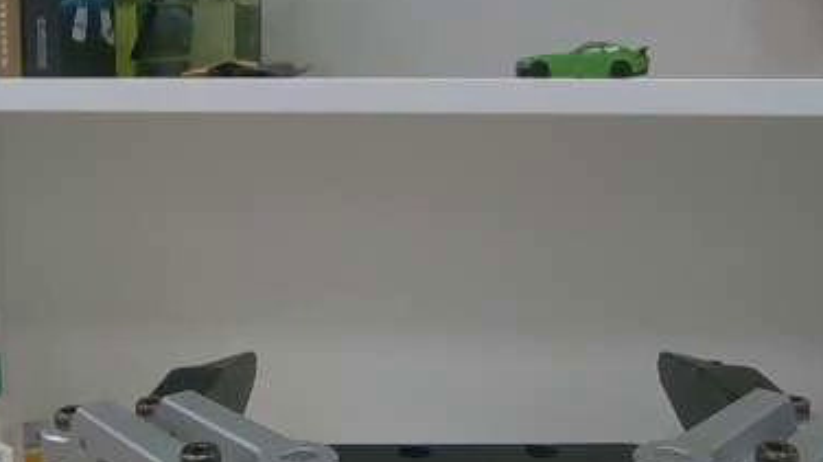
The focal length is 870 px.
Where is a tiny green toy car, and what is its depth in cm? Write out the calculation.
Position in the image: (578, 60)
Opposite edges: (519, 60), (651, 60)
Size in pixels = 651 - 519 = 132 px
Actual size ≈ 8.0 cm
Distance = focal length × actual size / size in pixels = 870 × 8.0 / 132 = 52.7 cm
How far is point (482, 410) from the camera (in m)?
0.706
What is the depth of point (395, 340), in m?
0.709
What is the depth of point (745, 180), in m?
0.667
